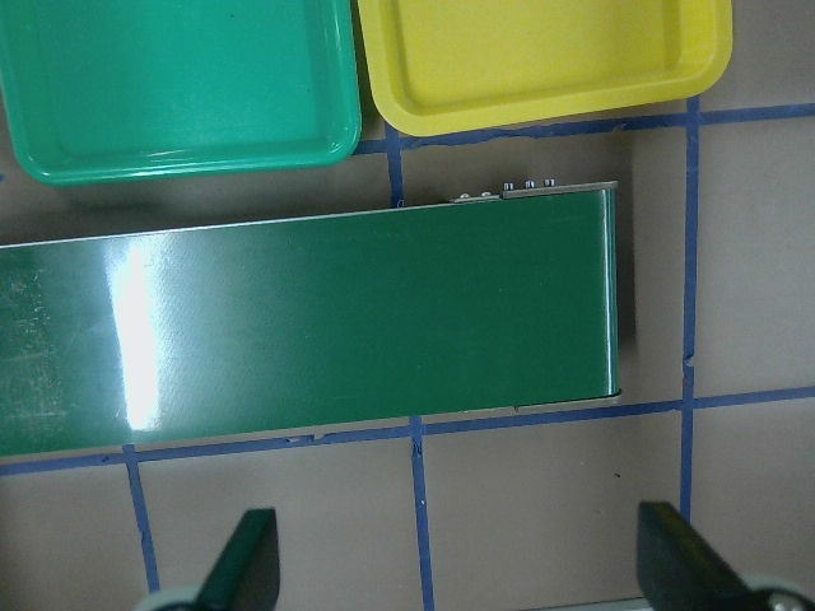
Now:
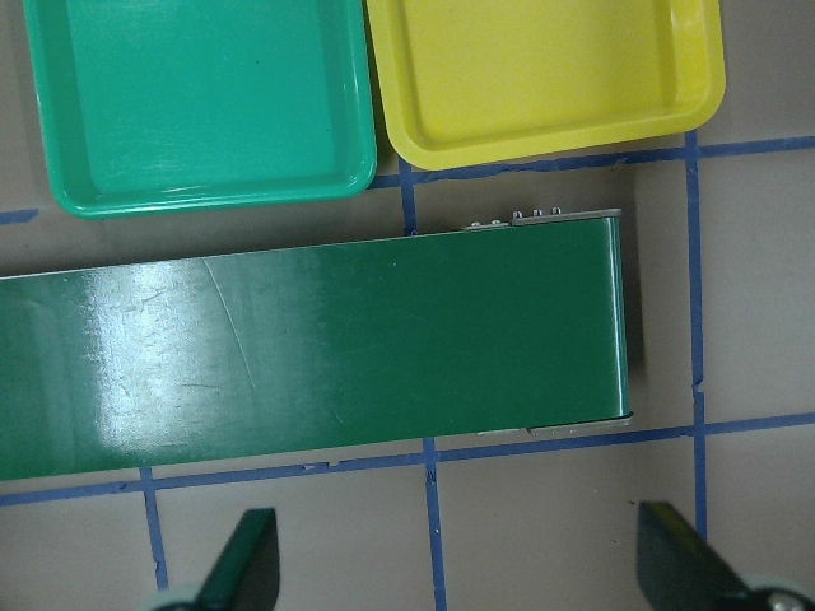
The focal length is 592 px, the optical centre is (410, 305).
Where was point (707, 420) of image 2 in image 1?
[696, 395]
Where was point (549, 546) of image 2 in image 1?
[534, 517]
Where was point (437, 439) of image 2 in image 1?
[425, 416]
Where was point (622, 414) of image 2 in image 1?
[610, 392]
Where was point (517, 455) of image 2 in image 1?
[504, 428]
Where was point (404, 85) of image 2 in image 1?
[391, 44]
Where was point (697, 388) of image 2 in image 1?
[687, 363]
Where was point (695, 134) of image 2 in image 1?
[698, 99]
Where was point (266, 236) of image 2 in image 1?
[246, 204]
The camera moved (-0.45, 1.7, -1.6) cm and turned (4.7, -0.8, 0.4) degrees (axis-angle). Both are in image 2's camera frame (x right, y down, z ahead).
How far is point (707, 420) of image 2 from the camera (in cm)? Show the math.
Same point in image 1: (696, 395)
Lens distortion: small
Corrected for the turn = (696, 395) rotated by (-4.7, 0.8, -0.4) degrees = (712, 444)
Disparity in y = 444 - 420 = 24 px
Pixels from centre = 444 - 305 = 139 px
Depth = (focal length * move down - pixels from centre * move ahead) / disparity = (592 * 1.7 - 139 * (-1.6)) / 24 = (1006.4 - (-222.4)) / 24 = 1228.8 / 24 = 51.2 cm
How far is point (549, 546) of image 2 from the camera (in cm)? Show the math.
Same point in image 1: (534, 517)
Lens distortion: small
Corrected for the turn = (534, 517) rotated by (-4.7, 0.8, -0.4) degrees = (549, 573)
Disparity in y = 573 - 546 = 27 px
Pixels from centre = 573 - 305 = 268 px
Depth = (focal length * move down - pixels from centre * move ahead) / disparity = (592 * 1.7 - 268 * (-1.6)) / 27 = (1006.4 - (-428.8)) / 27 = 1435.2 / 27 = 53.2 cm
